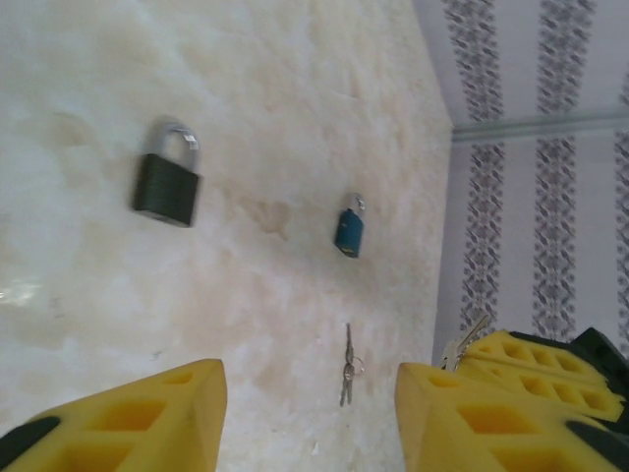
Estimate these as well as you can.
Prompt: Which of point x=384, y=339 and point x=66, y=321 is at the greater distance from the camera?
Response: point x=384, y=339

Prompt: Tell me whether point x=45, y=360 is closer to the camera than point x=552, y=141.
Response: yep

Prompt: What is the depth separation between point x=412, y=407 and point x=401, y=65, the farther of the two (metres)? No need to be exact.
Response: 0.45 m

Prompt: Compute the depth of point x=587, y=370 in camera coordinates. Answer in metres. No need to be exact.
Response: 0.17 m

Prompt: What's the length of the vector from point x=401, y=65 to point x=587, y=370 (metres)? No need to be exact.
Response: 0.48 m

